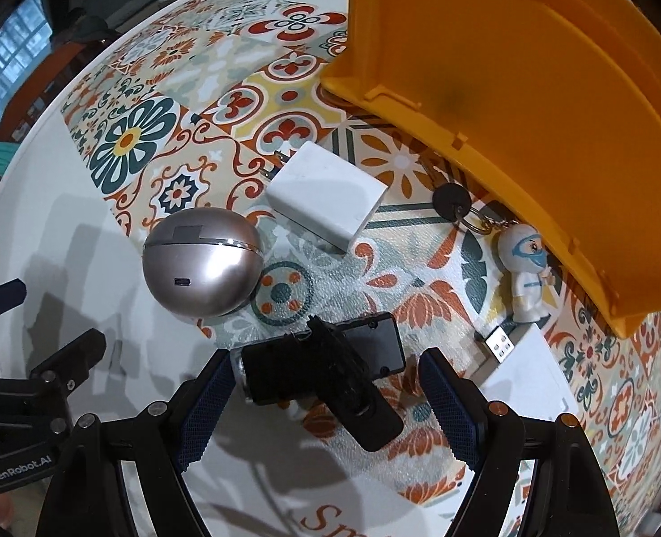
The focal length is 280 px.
Which is the closer of the two, the point at (98, 335) or the point at (157, 485)? point at (157, 485)
Estimate how far from the lens the point at (383, 479) is. Use millimeters. No need to be exact. Digits only. 110
What's the depth of the point at (391, 394) in this frame, in millimeters? No need to be exact. Digits only. 121
distance from camera to the point at (360, 479), in millimeters? No need to be exact. Digits only. 110
